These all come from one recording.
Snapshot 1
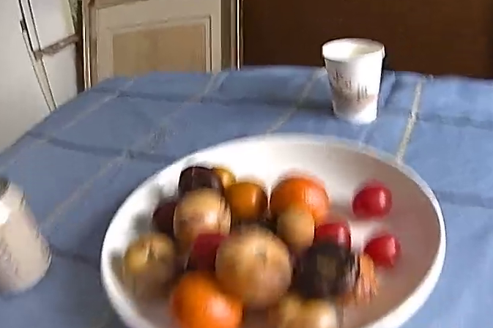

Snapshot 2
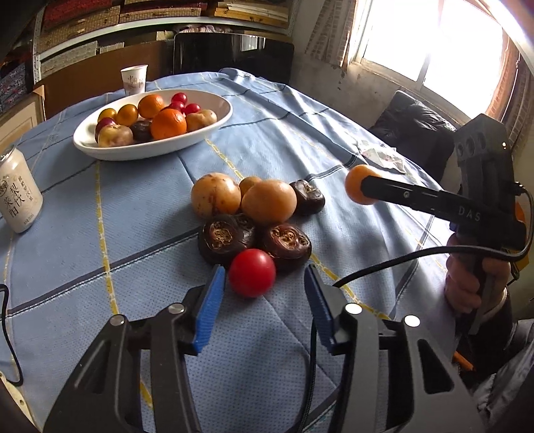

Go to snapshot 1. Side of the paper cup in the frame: right.
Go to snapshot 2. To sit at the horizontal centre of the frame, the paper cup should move right.
